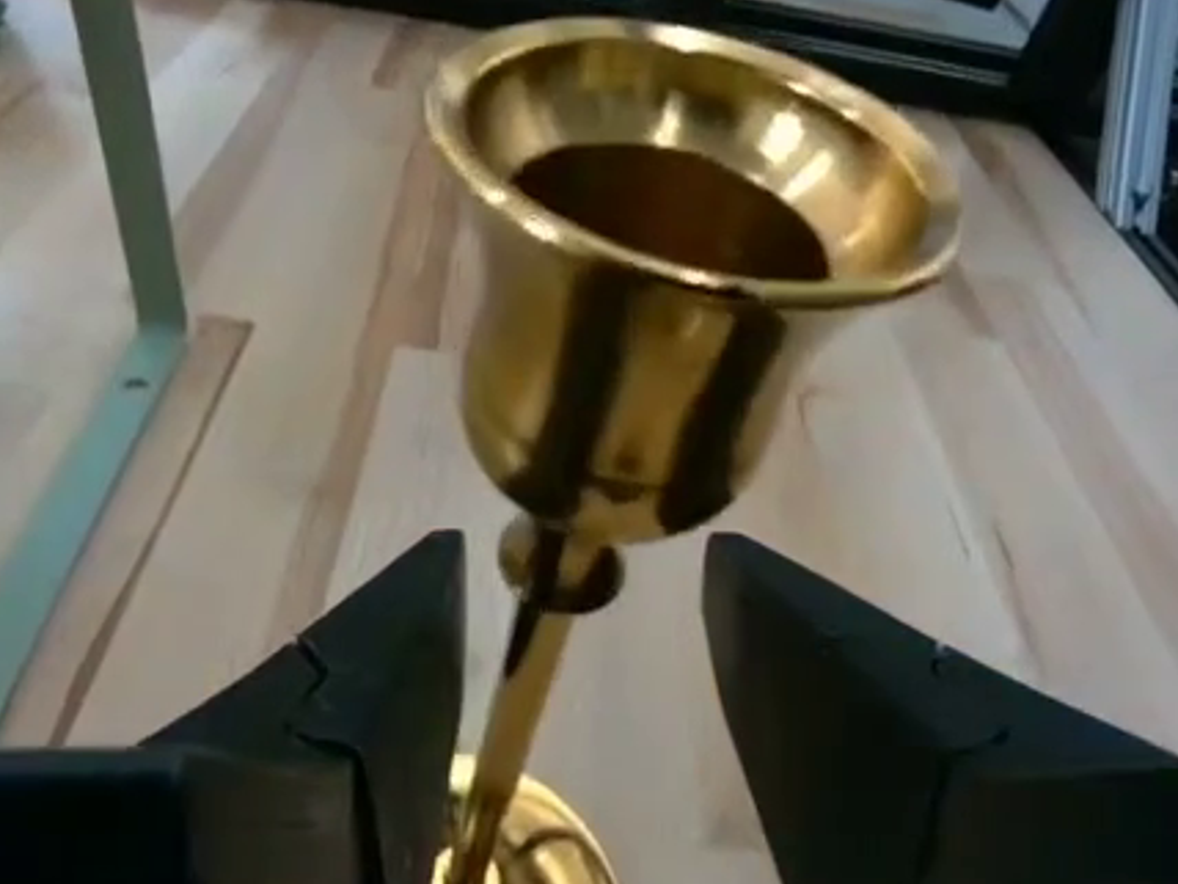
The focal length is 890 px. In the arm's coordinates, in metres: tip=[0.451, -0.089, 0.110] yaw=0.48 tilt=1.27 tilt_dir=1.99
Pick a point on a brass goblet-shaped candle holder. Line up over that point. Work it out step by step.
Brass goblet-shaped candle holder: pixel (716, 202)
Going straight down, the gripper lands at: (591, 564)
Error right in the image ≈ 0.000 m
Error up in the image ≈ -0.001 m
Image right, in the arm's axes = (cos(yaw), sin(yaw)) = (cos(0.48), sin(0.48)) = (0.887, 0.462)
Image up, in the arm's axes = (-sin(yaw), cos(yaw)) = (-0.462, 0.887)
Move = error right · image right + error up · image up = 0.000 · (0.887, 0.462) + (-0.001) · (-0.462, 0.887) = (0.000, -0.001) m
Goal = tip + move = (0.451, -0.089) + (0.000, -0.001) = (0.451, -0.090) m
Length of the move = √(0.000² + (-0.001)²) = 0.001 m
Already lined up (within 0.02 m)? 0.001 < 0.02, so yes
